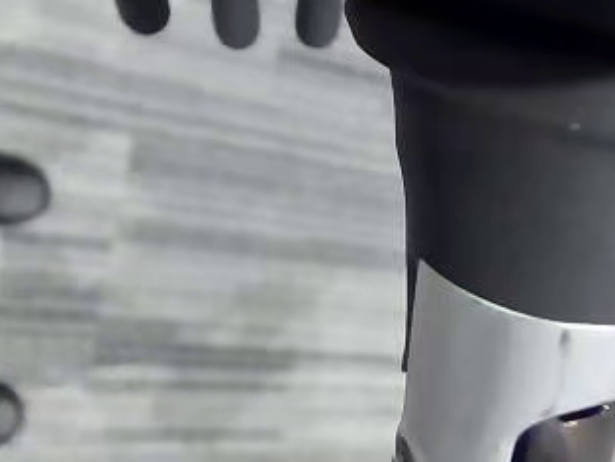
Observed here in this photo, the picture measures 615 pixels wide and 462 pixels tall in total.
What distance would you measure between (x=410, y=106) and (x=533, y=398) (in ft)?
0.154

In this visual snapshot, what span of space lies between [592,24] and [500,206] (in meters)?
0.022

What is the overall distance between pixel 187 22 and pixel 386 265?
370 millimetres

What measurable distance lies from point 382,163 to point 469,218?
659 mm

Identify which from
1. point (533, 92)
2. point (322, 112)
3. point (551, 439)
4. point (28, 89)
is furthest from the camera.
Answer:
point (322, 112)

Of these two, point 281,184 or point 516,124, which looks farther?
point 281,184

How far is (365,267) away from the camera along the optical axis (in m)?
0.732

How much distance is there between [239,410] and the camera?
2.277ft

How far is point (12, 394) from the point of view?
1.952 feet

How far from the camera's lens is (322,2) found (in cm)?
17.2

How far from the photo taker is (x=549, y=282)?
75 mm

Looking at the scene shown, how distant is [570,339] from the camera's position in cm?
8.2

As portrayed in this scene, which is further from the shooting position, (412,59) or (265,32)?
(265,32)

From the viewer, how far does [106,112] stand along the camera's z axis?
0.589 meters

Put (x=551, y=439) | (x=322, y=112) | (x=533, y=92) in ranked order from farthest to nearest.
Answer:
1. (x=322, y=112)
2. (x=551, y=439)
3. (x=533, y=92)

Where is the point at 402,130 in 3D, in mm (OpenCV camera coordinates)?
(12, -13, 76)

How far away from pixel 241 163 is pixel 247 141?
0.025 metres

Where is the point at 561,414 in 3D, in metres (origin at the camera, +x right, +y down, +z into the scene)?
(0.037, 0.026, 0.092)

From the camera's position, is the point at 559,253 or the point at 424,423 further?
the point at 424,423

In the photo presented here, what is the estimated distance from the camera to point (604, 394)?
9.2 cm

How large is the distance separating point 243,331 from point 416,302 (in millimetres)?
607

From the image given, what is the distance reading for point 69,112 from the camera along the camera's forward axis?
1.889ft

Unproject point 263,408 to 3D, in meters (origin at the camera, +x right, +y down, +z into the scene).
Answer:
(-0.050, 0.197, 0.705)
